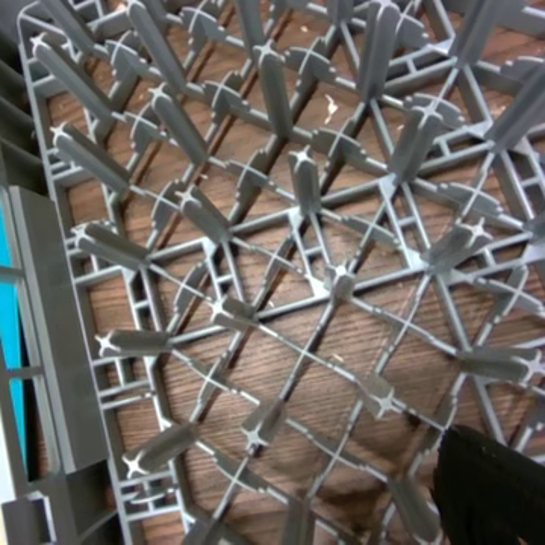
Tell me whether the grey rack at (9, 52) sits left of the fingers. Write 1 for yes and 0 for no. Answer: 1
Find how much the grey rack is above or below the end effector axis, per the wrist camera. Roughly is fine. Answer: Up by 68 millimetres.
From the tips of the fingers, how far forward along the approach axis is the grey rack? Roughly is fine. Answer: 295 millimetres.
